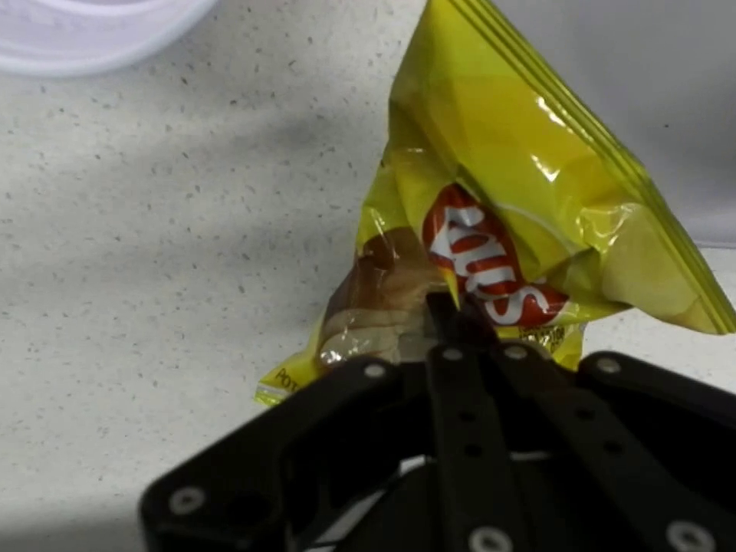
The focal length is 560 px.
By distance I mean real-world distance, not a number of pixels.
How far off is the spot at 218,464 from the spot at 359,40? 7.0 inches
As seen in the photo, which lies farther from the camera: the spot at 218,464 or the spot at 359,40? the spot at 359,40
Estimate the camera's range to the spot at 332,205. 10.1 inches
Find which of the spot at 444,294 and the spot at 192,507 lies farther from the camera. the spot at 444,294
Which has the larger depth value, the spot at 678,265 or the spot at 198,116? the spot at 198,116
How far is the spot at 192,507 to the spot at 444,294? 3.7 inches
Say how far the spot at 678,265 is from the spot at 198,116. 7.2 inches
